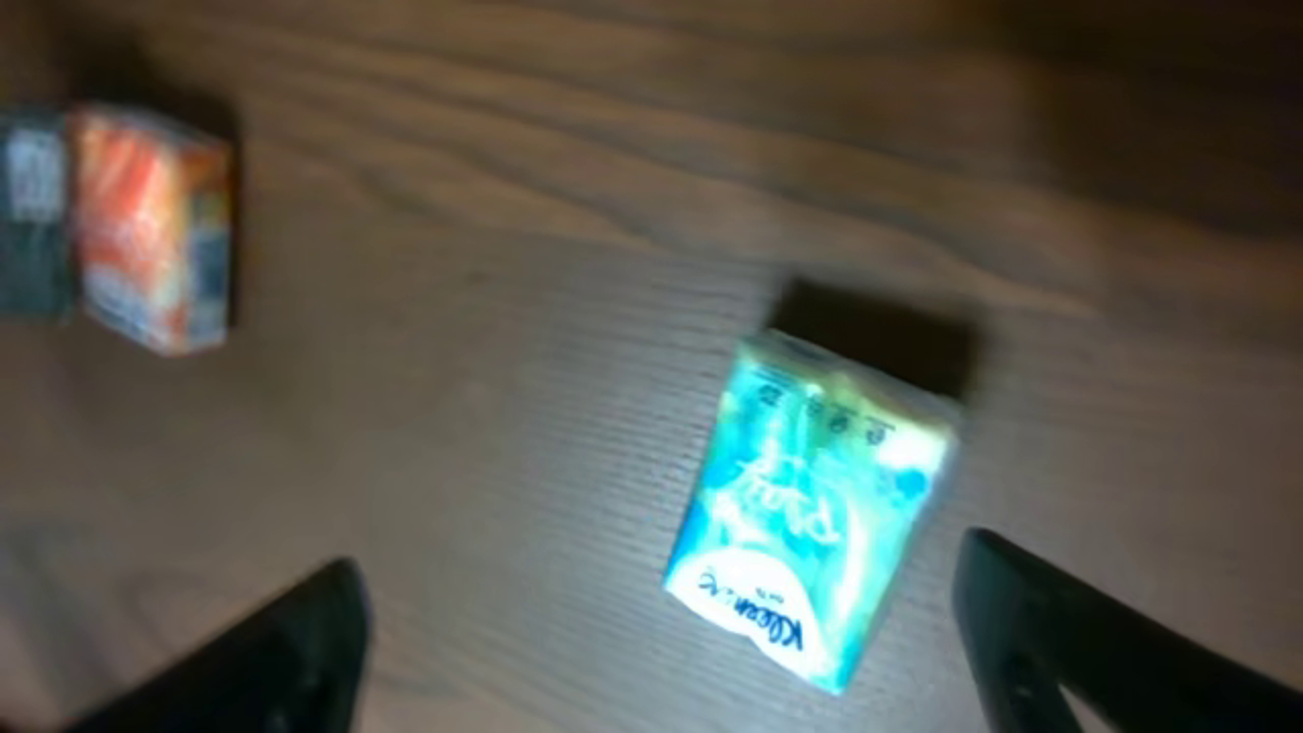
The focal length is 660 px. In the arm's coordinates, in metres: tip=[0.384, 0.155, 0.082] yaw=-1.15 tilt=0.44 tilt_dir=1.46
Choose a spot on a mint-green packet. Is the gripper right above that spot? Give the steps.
Mint-green packet: pixel (835, 436)
Where the gripper would land: (750, 464)
Error right in the picture ≈ 0.018 m
Error up in the picture ≈ 0.009 m
Picture right, in the arm's axes = (cos(yaw), sin(yaw)) = (cos(-1.15), sin(-1.15)) = (0.408, -0.913)
Picture up, in the arm's axes = (-sin(yaw), cos(yaw)) = (0.913, 0.408)
Move = error right × picture right + error up × picture up = 0.018 × (0.408, -0.913) + 0.009 × (0.913, 0.408) = (0.016, -0.013) m
Target = tip + move = (0.384, 0.155) + (0.016, -0.013) = (0.400, 0.142) m
Length of the move = √(0.016² + (-0.013)²) = 0.021 m
Lined up (within 0.02 m)? 0.021 ≥ 0.02, so no
